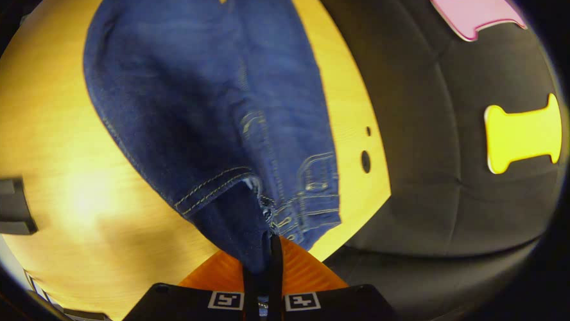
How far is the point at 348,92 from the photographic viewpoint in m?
0.453

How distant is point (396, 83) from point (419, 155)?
22.3cm

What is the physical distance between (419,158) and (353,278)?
0.454 meters

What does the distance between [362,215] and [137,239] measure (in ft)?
1.444

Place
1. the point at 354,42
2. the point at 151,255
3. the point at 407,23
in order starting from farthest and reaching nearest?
the point at 354,42 > the point at 407,23 > the point at 151,255

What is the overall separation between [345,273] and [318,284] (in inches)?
25.25

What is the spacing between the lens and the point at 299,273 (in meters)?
0.087

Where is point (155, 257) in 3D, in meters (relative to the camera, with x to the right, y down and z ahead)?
(-0.116, 0.106, 0.143)

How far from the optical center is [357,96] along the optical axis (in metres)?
0.485

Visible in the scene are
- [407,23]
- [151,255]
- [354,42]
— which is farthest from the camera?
[354,42]

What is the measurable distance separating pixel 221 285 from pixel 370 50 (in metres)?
0.633

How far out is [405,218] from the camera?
534 millimetres

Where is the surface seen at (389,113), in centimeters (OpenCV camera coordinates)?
(29.3, -14.0, 50.6)

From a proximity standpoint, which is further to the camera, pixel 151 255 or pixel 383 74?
pixel 383 74

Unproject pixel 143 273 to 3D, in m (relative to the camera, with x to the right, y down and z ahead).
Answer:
(-0.127, 0.125, 0.132)

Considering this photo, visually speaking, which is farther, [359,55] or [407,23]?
[359,55]

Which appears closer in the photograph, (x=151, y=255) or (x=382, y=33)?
(x=151, y=255)

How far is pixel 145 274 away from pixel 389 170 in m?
0.613

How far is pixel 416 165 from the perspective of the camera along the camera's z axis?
0.479 m

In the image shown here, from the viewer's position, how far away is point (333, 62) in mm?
432

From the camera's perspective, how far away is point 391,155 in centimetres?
53.8

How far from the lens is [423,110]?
1.376ft

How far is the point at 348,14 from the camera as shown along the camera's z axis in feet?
1.493
